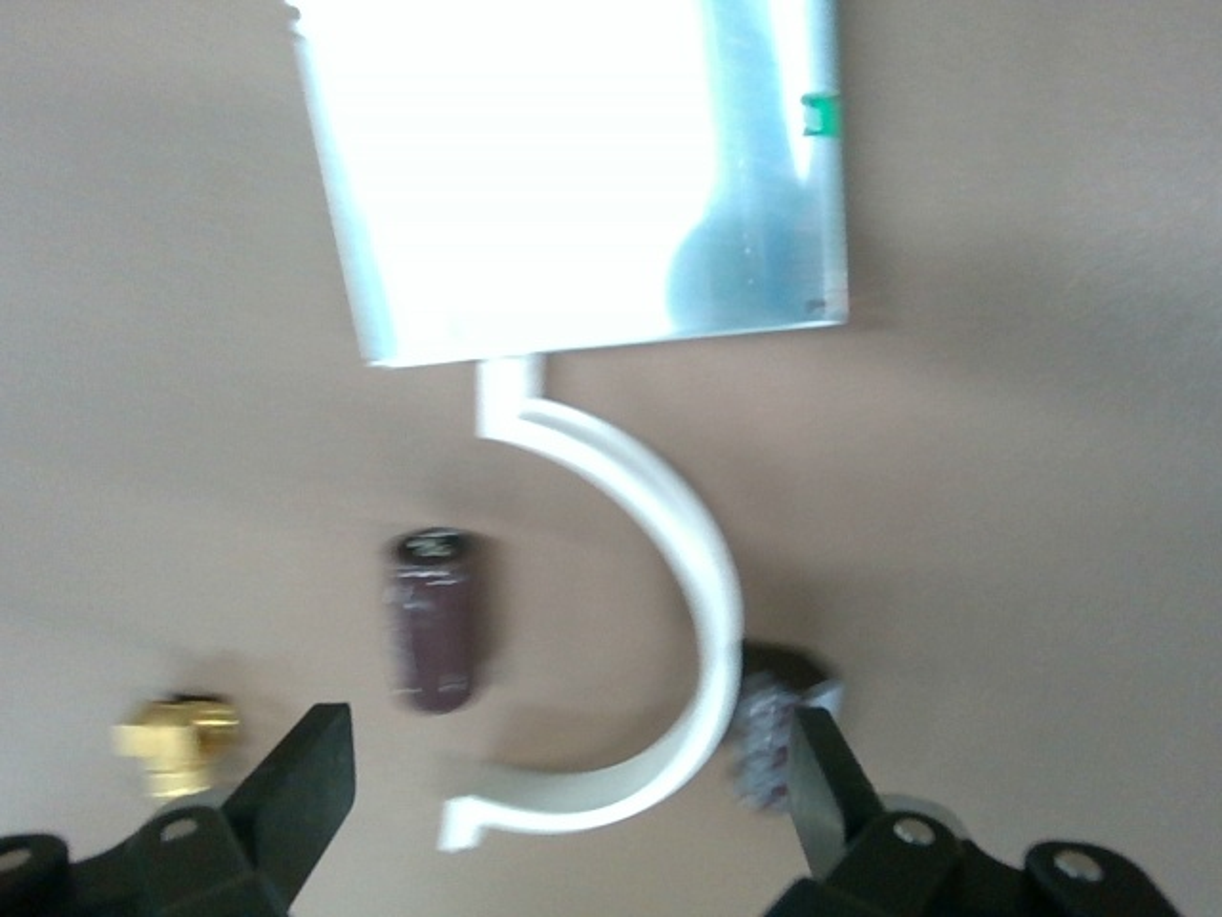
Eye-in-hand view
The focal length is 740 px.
What's the grasp width for the capacitor at x=434, y=619?
0.028m.

Give an estimate of the overall length of the capacitor at x=434, y=619.
0.065m.

which one closer to camera, the capacitor at x=434, y=619 or the metal plate at x=573, y=172?
The metal plate.

What's the length of the vector from the metal plate at x=573, y=172 to the white curved bracket at x=711, y=591?
0.127m.

